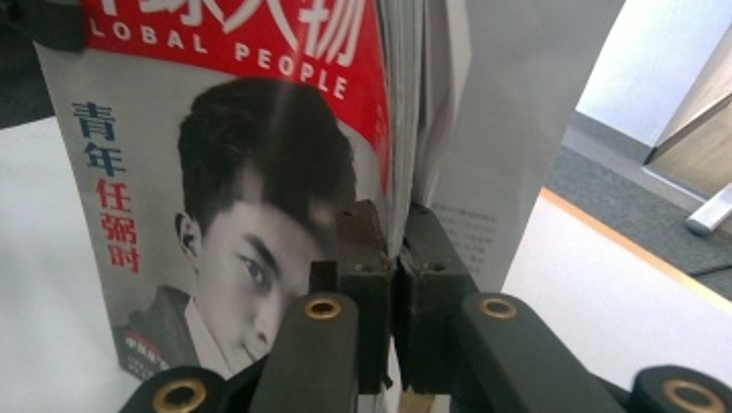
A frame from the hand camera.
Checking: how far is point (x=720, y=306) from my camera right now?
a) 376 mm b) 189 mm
a) 376 mm

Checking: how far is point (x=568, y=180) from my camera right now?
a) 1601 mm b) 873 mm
a) 1601 mm

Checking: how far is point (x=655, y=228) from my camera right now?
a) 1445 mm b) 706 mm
a) 1445 mm

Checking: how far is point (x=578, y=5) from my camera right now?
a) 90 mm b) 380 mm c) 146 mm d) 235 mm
a) 90 mm

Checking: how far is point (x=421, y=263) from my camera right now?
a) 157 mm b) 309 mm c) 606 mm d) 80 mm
d) 80 mm

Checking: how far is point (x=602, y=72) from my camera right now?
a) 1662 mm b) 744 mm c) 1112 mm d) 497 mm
a) 1662 mm

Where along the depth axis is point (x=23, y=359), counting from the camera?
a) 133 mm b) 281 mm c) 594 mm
b) 281 mm

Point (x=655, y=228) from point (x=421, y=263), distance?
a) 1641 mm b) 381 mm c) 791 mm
a) 1641 mm

